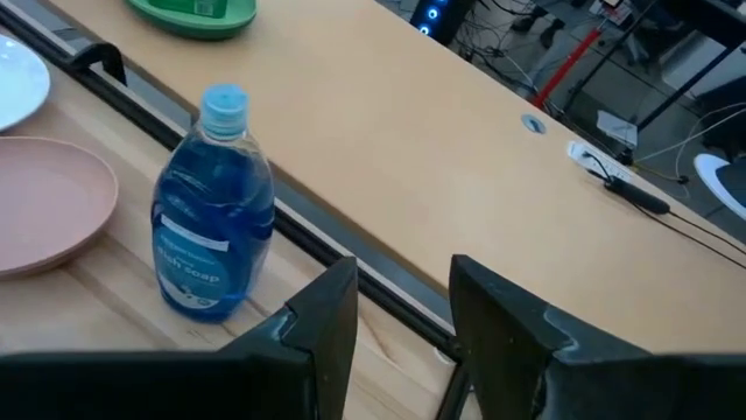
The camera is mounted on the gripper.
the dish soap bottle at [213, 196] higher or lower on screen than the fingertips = higher
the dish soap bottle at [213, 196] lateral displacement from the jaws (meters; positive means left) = +0.130
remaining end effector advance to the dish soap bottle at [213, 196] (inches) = 6.6
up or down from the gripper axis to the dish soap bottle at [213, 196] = down
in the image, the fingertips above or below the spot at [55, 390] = above
